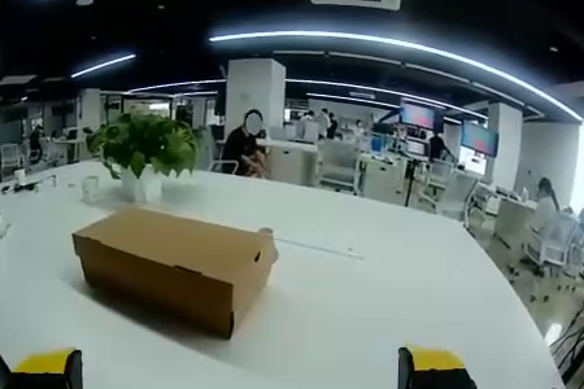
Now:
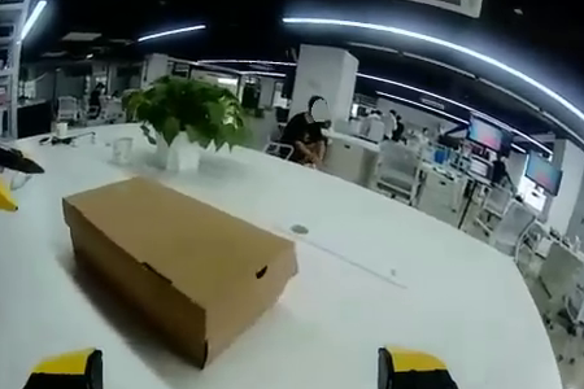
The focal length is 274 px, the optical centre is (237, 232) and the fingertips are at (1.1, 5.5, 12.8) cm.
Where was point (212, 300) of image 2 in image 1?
[233, 278]
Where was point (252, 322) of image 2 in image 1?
[253, 300]
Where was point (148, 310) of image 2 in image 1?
[174, 305]
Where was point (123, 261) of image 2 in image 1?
[150, 270]
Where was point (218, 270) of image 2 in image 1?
[229, 260]
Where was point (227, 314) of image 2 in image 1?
[242, 291]
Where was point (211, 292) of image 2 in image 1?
[229, 275]
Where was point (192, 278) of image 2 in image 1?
[213, 268]
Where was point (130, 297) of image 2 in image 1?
[154, 299]
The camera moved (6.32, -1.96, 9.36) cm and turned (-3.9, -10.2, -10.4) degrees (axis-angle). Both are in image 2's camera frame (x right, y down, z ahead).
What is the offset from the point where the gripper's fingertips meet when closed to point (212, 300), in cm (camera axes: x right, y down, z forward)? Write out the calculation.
In image 1: (233, 278)
Lens distortion: small
With the camera's turn undone = (233, 278) rotated by (3.9, 10.2, 10.4) degrees = (275, 262)
Parallax in x = 275 - 212 = 63 px
Pixels from centre = 275 - 237 = 38 px
Depth = (focal length · move right - pixels from centre · move ahead) / parallax = (274 · 6.32 - 38 · 9.36) / 63 = (1731.68 - 355.68) / 63 = 1376 / 63 = 21.8 cm
Right of the camera = (x - centre x) · depth / focal length = (212 - 237) · 21.8 / 274 = -2.0 cm
Down from the camera = (y - centre y) · depth / focal length = (300 - 232) · 21.8 / 274 = 5.4 cm
From the fingertips = (right, down, depth) - fingertips = (-2.0, 5.4, 21.8) - (1.1, 5.5, 12.8) = (-3.1, -0.1, 9.0) cm
Between the fingers? no
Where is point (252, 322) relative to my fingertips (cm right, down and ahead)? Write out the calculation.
In image 1: (253, 300)
Lens distortion: small
With the camera's turn undone = (253, 300) rotated by (3.9, 10.2, 10.4) degrees = (291, 288)
Parallax in x = 291 - 252 = 39 px
Pixels from centre = 291 - 237 = 54 px
Depth = (focal length · move right - pixels from centre · move ahead) / parallax = (274 · 6.32 - 54 · 9.36) / 39 = (1731.68 - 505.44) / 39 = 1226.24 / 39 = 31.4 cm
Right of the camera ≈ 1.8 cm
Down from the camera ≈ 10.6 cm
From the fingertips = (right, down, depth) - fingertips = (1.8, 10.6, 31.4) - (1.1, 5.5, 12.8) = (0.7, 5.1, 18.6) cm
Between the fingers? no
